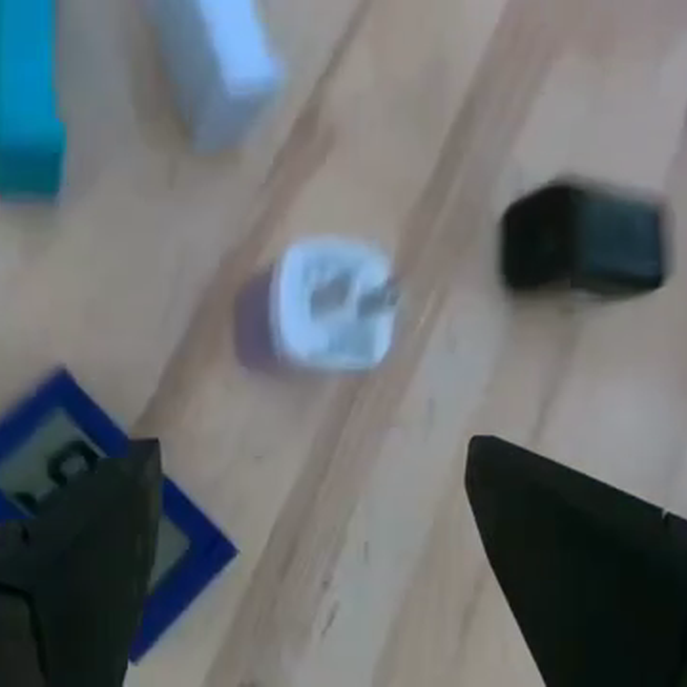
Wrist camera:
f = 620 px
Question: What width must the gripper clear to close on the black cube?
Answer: 0.032 meters wide.

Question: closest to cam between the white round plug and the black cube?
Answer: I'd say the white round plug.

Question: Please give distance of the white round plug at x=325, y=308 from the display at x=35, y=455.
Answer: Roughly 0.073 meters.

